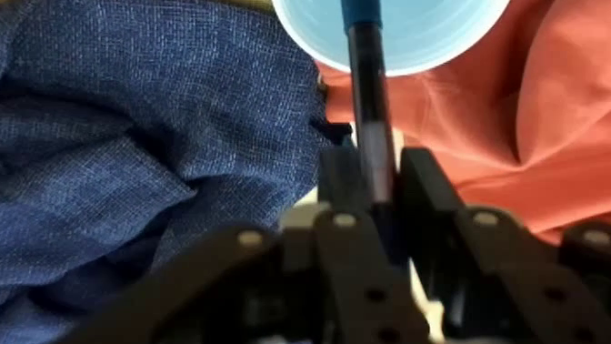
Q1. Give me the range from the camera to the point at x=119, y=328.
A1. Relative to the camera, the point at x=119, y=328 sits at a depth of 9.7 cm.

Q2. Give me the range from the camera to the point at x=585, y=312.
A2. Relative to the camera, the point at x=585, y=312 sits at a depth of 9.9 cm.

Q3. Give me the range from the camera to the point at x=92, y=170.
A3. Relative to the camera, the point at x=92, y=170 sits at a depth of 42.0 cm.

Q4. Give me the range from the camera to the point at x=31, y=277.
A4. Relative to the camera, the point at x=31, y=277 sits at a depth of 45.4 cm.

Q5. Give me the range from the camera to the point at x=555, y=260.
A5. Relative to the camera, the point at x=555, y=260 sits at a depth of 11.9 cm.

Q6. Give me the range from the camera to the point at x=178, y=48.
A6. Relative to the camera, the point at x=178, y=48 sits at a depth of 40.0 cm.

